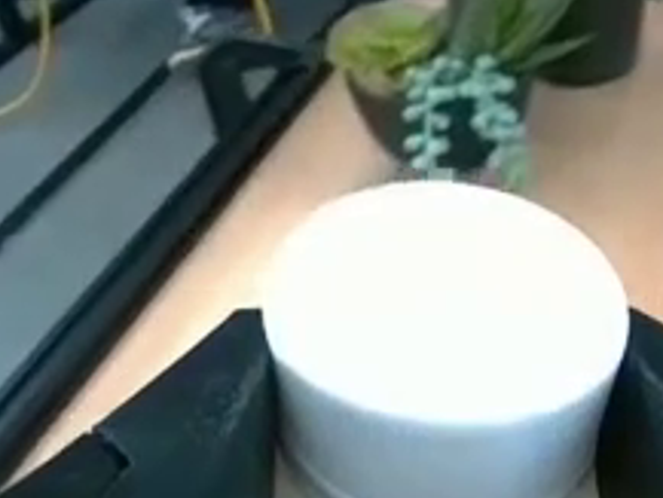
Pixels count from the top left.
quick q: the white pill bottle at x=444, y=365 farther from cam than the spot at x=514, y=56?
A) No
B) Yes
A)
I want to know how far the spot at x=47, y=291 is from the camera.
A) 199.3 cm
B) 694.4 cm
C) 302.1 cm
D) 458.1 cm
A)
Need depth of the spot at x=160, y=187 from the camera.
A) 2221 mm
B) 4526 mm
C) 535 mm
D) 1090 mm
A)
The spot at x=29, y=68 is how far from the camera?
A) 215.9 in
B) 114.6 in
B)
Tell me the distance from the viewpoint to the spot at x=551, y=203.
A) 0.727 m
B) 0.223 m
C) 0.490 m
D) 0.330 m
C)
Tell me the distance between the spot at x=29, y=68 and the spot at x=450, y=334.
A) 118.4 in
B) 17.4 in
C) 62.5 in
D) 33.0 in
A)
